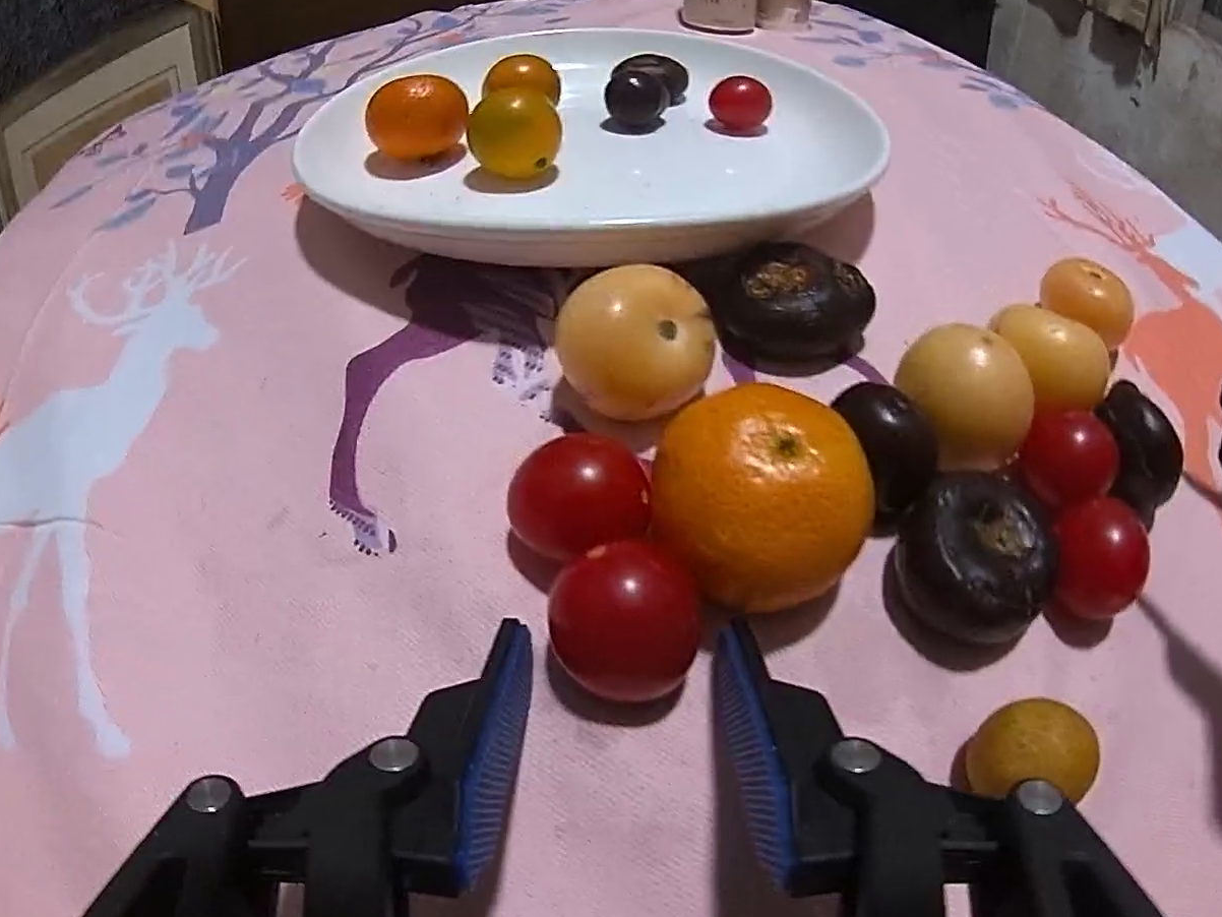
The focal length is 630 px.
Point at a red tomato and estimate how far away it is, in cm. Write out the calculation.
Pixel: (622, 611)
Edge pixels: (624, 541), (624, 701)
Apparent size = 701 - 541 = 160 px
Real size ~ 2.9 cm
Distance = focal length * real size / apparent size = 630 * 2.9 / 160 = 11.4 cm
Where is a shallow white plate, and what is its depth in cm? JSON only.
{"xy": [684, 188], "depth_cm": 23.0}
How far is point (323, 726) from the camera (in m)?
0.115
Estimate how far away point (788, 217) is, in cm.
17.1
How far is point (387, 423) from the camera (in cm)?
16.3
